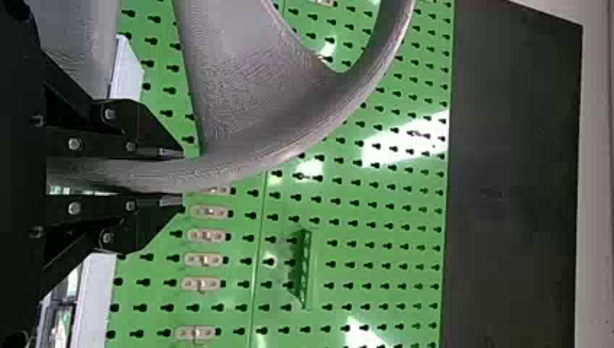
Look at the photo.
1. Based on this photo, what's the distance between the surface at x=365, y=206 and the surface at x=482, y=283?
0.498 metres.
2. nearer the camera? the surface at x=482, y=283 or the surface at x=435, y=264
The surface at x=435, y=264.
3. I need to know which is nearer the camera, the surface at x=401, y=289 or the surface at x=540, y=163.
The surface at x=401, y=289.
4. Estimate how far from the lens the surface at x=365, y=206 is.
0.777 metres.
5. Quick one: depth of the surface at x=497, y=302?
0.961 metres.
